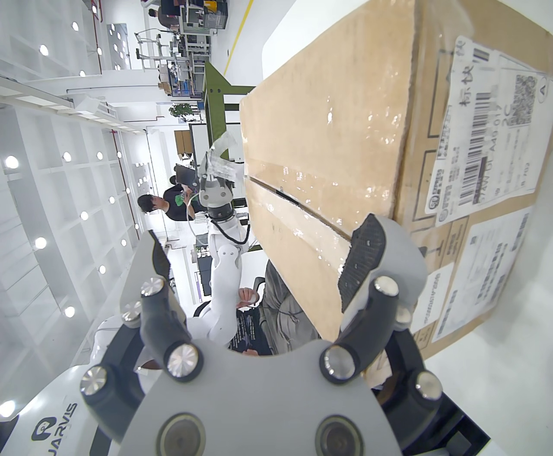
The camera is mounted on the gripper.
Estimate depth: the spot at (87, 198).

491.2 centimeters

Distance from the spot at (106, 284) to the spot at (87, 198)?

221.7 centimeters

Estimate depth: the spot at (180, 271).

608.8 centimeters

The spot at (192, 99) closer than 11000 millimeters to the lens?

yep

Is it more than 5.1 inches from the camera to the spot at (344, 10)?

yep

